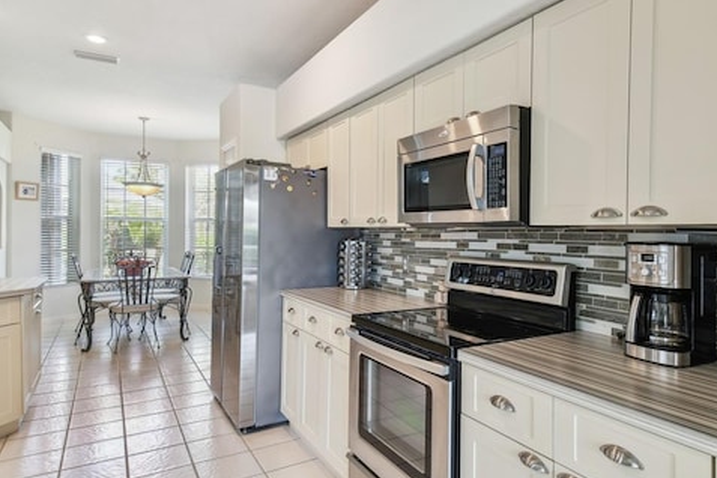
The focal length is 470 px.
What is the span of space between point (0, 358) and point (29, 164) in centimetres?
392

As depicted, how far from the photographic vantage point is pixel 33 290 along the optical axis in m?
3.34

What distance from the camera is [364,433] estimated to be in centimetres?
208

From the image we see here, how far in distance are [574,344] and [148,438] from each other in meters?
2.67

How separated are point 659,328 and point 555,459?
544 millimetres

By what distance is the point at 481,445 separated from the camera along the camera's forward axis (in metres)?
1.47

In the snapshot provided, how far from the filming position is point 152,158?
7.27m

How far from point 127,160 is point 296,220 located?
5.03 meters

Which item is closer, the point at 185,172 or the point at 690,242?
the point at 690,242

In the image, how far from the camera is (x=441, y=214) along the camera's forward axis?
80.5 inches

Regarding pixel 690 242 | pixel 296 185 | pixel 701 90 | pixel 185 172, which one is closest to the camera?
pixel 701 90

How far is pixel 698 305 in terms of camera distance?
1.34 meters

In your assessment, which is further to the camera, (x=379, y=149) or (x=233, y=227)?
(x=233, y=227)

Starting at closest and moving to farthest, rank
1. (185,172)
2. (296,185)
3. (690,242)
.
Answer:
1. (690,242)
2. (296,185)
3. (185,172)

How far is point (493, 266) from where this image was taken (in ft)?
7.06

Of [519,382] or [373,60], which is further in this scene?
[373,60]

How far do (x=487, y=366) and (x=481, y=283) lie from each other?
2.61 ft

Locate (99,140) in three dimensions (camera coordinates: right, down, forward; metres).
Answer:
(-3.68, -1.42, 7.01)

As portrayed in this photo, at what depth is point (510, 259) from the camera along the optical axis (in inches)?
85.0

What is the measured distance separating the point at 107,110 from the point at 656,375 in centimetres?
601

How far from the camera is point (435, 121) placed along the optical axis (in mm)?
2176

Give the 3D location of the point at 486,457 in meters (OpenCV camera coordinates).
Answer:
(0.40, 0.68, 1.45)

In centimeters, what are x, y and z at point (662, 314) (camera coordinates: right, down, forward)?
(95, 24, 139)
